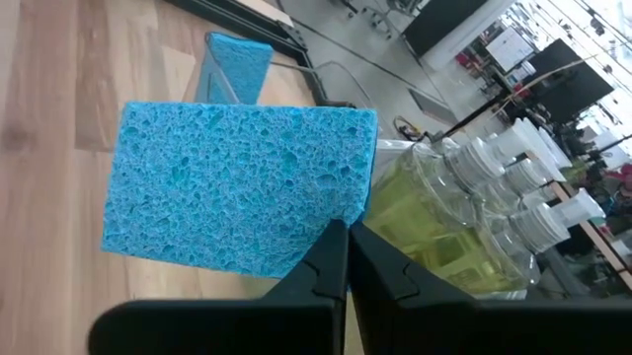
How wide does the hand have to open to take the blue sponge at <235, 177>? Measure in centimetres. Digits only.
6.3

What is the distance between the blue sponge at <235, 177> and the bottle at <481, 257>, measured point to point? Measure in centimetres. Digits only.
19.0

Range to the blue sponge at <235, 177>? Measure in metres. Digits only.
0.122

